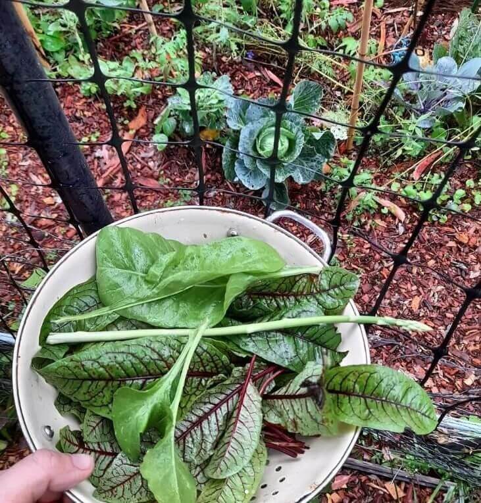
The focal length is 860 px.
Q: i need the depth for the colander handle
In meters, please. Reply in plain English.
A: Approximately 0.647 m.
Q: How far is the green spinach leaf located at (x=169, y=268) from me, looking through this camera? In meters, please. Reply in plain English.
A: Roughly 0.612 m.
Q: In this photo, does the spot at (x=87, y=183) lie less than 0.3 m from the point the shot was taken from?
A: No
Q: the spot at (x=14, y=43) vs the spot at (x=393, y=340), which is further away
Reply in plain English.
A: The spot at (x=393, y=340) is further.
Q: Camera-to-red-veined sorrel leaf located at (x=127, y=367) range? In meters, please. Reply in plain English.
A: Somewhere near 0.587 m.
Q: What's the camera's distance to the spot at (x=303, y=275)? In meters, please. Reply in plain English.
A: Maybe 0.619 m.
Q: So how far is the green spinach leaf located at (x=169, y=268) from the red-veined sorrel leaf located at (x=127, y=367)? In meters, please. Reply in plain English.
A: It comes to 0.077 m.
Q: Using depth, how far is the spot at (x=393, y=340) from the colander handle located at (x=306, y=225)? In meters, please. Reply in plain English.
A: The distance is about 0.292 m.
